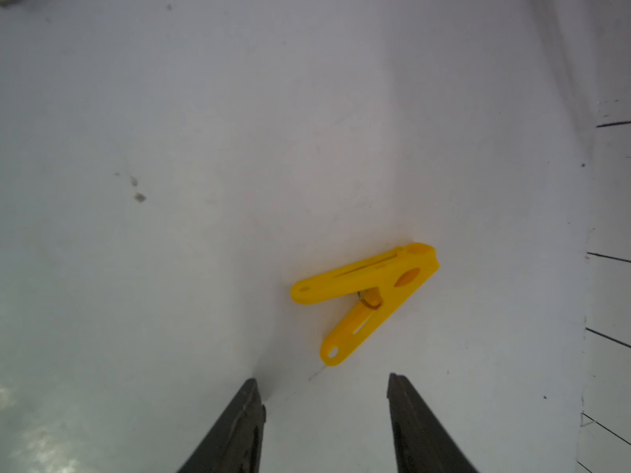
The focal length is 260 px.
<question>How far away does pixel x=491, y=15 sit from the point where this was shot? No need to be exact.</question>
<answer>11 cm</answer>
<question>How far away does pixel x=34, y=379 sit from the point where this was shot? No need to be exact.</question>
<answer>7 cm</answer>
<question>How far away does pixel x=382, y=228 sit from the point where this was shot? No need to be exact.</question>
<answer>11 cm</answer>
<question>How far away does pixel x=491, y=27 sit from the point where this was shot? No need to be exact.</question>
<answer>11 cm</answer>
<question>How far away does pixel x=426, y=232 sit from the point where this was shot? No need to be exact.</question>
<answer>12 cm</answer>
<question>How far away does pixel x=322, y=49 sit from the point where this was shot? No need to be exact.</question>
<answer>9 cm</answer>
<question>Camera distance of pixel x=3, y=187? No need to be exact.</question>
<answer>7 cm</answer>
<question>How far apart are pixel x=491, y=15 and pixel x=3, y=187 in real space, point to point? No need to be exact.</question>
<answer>18 cm</answer>
